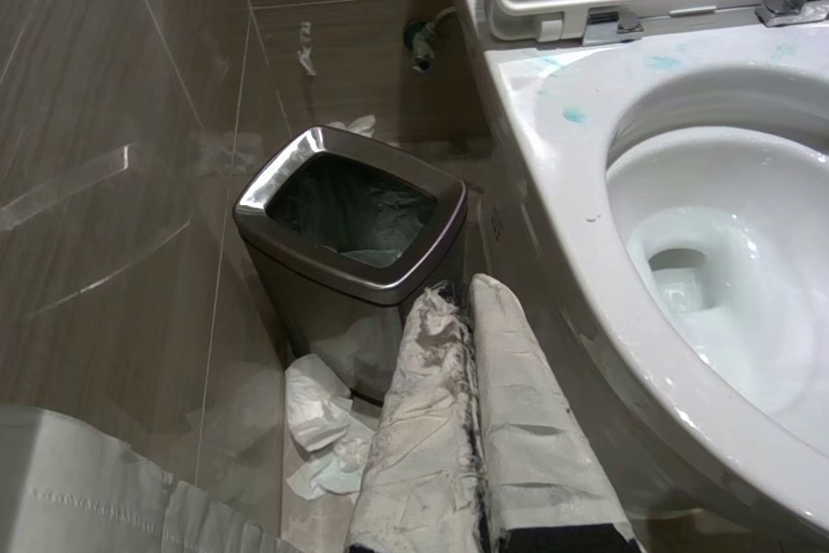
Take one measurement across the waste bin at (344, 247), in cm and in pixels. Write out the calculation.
Actual size ≈ 28.4 cm
Endpoints: (286, 332), (409, 155)
Size in the image = √((409 − 286)² + (332 − 155)²) = 216 px
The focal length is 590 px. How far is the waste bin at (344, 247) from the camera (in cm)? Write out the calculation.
Distance from the camera = focal length × actual size ÷ size in the image = 590 × 28.4 ÷ 216 = 77.6 cm
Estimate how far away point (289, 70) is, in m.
1.030
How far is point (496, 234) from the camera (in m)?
0.808
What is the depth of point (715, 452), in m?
0.353
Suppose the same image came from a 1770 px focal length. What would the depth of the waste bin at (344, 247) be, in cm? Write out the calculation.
Distance from the camera = focal length × actual size ÷ size in the image = 1770 × 28.4 ÷ 216 = 232.7 cm
